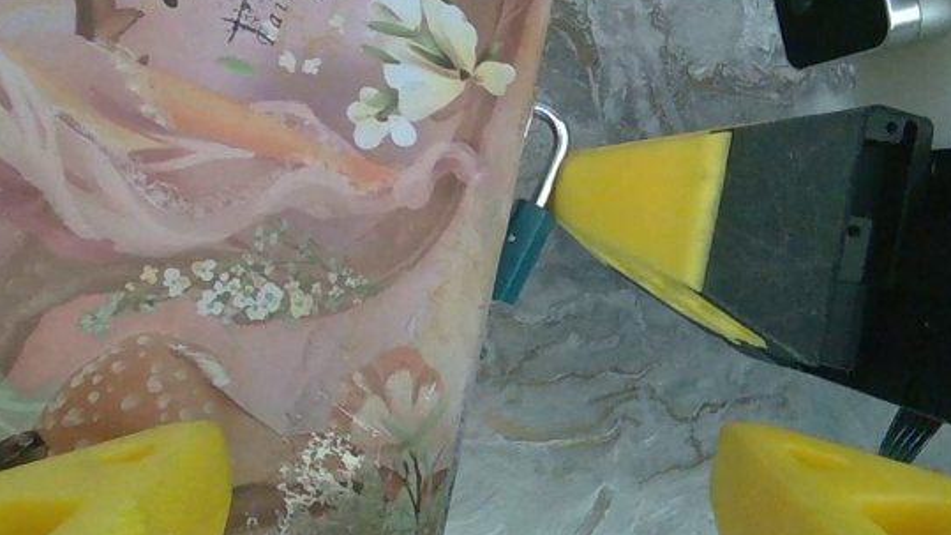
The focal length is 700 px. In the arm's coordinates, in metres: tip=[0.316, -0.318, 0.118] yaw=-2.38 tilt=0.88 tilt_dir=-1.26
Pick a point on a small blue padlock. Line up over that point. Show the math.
Small blue padlock: at (530, 223)
Spot straight below the gripper: (404, 457)
Offset right in the image ~ 0.039 m
Offset up in the image ~ 0.050 m
Image right, in the arm's axes = (cos(yaw), sin(yaw)) = (cos(-2.38), sin(-2.38)) = (-0.724, -0.690)
Image up, in the arm's axes = (-sin(yaw), cos(yaw)) = (0.690, -0.724)
Move = offset right * image right + offset up * image up = 0.039 * (-0.724, -0.690) + 0.050 * (0.690, -0.724) = (0.006, -0.063) m
New position = tip + move = (0.316, -0.318) + (0.006, -0.063) = (0.322, -0.381) m
Length of the move = sqrt(0.006**2 + (-0.063)**2) = 0.063 m
Lined up to begin with (within 0.02 m)? 0.063 >= 0.02, so no
